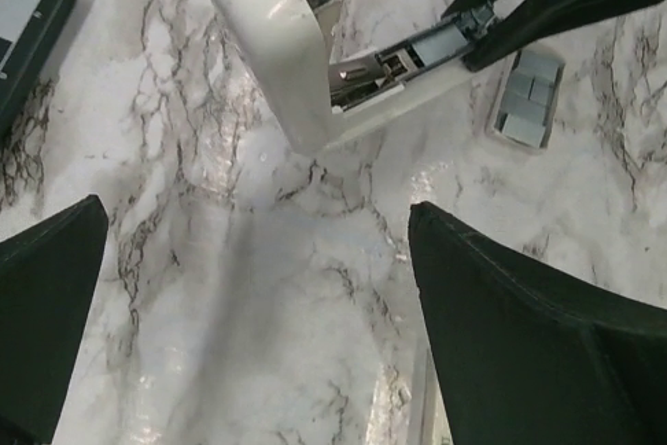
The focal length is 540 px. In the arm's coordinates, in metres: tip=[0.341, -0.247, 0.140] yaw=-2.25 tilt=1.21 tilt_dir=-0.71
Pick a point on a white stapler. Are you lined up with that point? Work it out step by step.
White stapler: pixel (279, 11)
Going straight down, the gripper lands at: (251, 268)
Error right in the picture ≈ 0.004 m
Error up in the picture ≈ 0.032 m
Picture right, in the arm's axes = (cos(yaw), sin(yaw)) = (cos(-2.25), sin(-2.25)) = (-0.628, -0.778)
Picture up, in the arm's axes = (-sin(yaw), cos(yaw)) = (0.778, -0.628)
Move = error right * picture right + error up * picture up = 0.004 * (-0.628, -0.778) + 0.032 * (0.778, -0.628) = (0.022, -0.023) m
New position = tip + move = (0.341, -0.247) + (0.022, -0.023) = (0.363, -0.270) m
Length of the move = sqrt(0.022^2 + (-0.023)^2) = 0.032 m
Lined up (within 0.02 m)? 0.032 >= 0.02, so no
